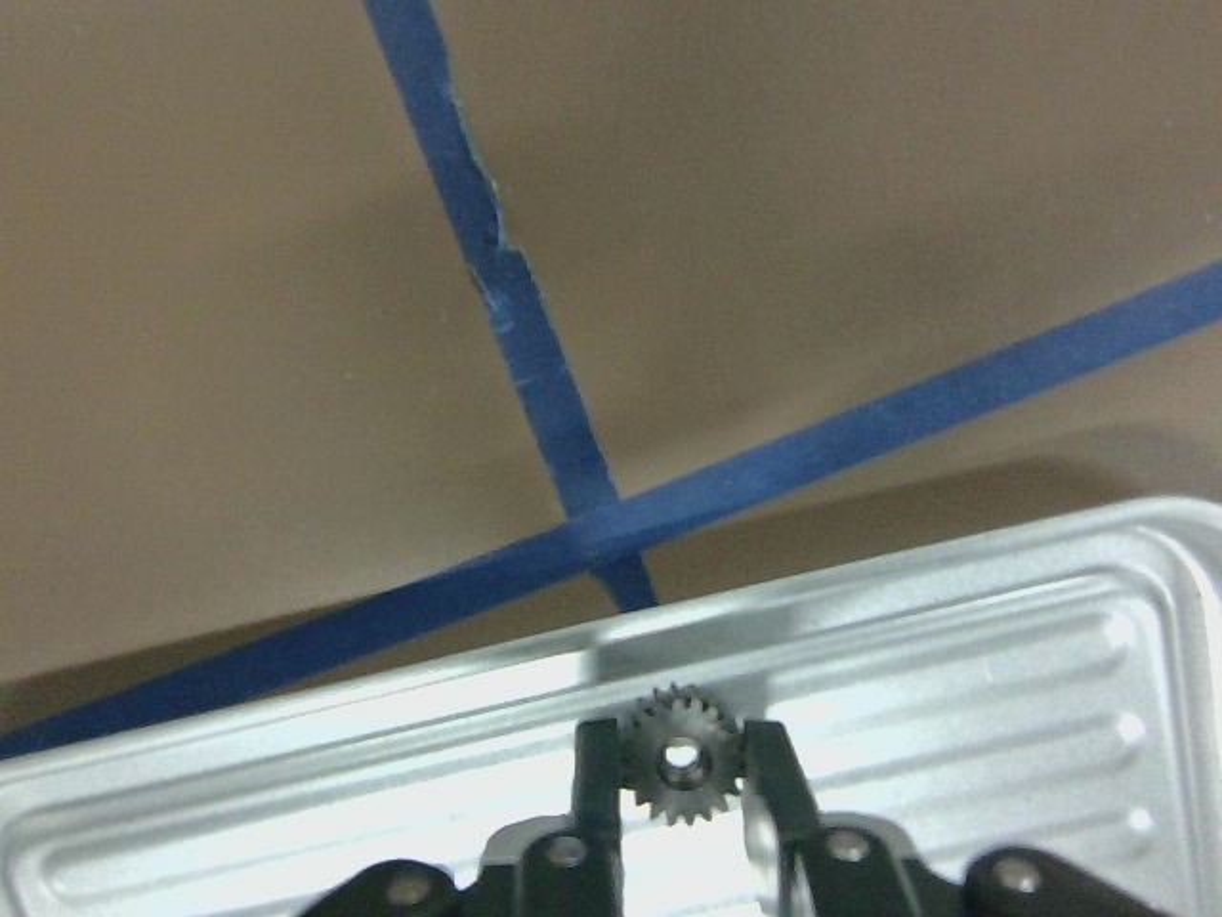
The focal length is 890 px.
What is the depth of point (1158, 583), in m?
0.161
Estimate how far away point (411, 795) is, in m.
0.165
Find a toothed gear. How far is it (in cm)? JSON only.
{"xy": [680, 744], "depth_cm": 14.7}
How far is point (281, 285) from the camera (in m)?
0.152
